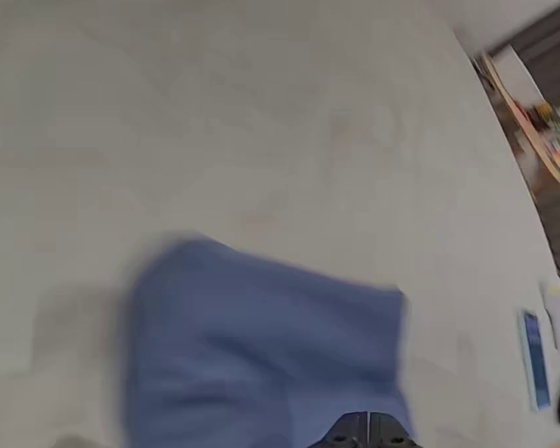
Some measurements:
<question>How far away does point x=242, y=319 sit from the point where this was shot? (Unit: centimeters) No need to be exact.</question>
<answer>23</answer>
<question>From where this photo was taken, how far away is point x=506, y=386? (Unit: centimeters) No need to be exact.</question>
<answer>37</answer>
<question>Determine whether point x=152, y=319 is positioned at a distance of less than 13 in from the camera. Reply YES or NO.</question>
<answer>YES</answer>
